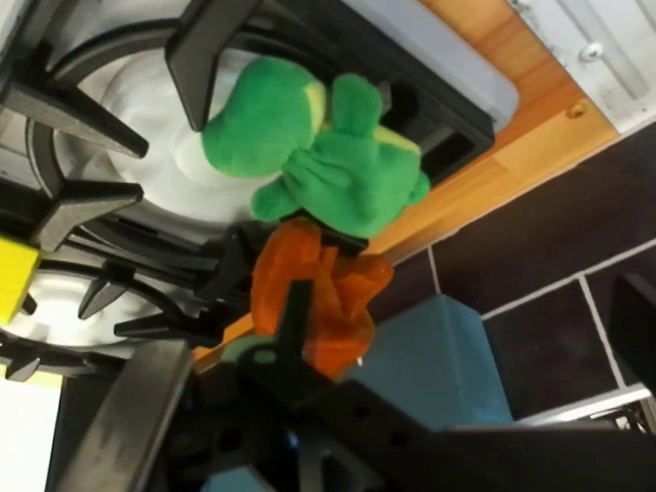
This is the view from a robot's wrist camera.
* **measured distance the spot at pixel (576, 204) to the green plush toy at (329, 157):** 0.13m
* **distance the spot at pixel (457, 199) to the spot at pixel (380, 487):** 0.19m
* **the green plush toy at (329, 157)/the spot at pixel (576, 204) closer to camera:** the green plush toy at (329, 157)
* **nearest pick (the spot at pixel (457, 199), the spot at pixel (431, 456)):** the spot at pixel (431, 456)
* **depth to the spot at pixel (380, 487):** 0.08m
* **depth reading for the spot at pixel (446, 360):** 0.22m
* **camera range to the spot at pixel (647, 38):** 0.18m
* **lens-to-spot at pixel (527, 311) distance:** 0.23m
